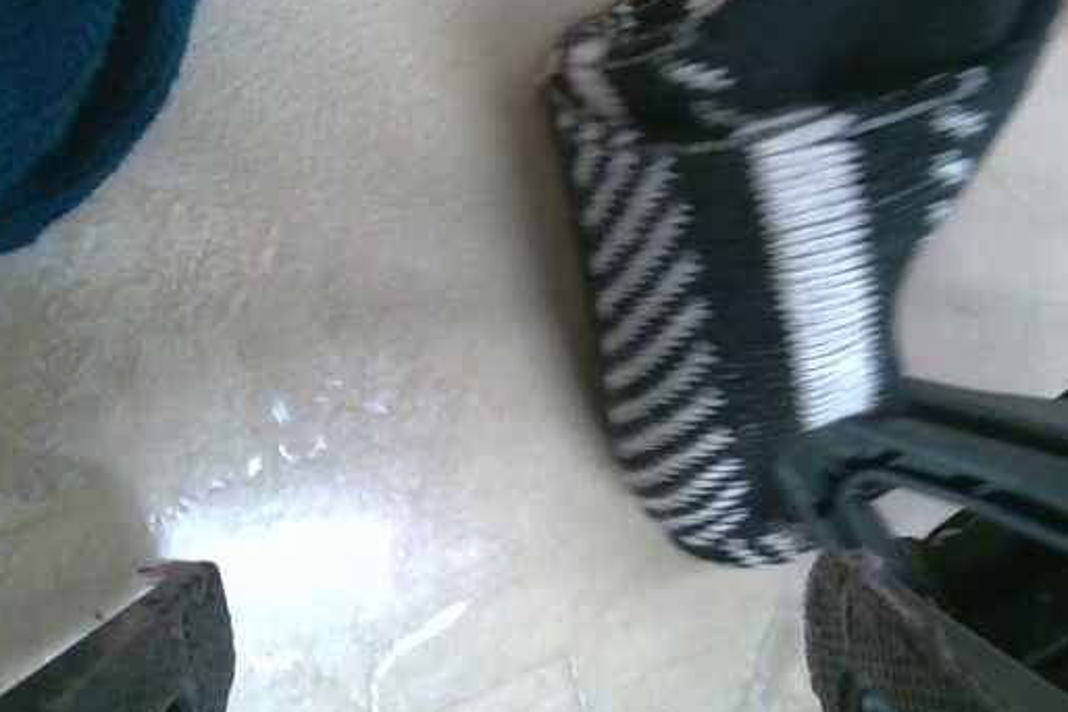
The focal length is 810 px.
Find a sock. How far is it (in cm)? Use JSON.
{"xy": [773, 123], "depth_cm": 9.8}
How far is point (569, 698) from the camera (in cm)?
16.4
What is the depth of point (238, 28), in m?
0.100
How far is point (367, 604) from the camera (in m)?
0.127
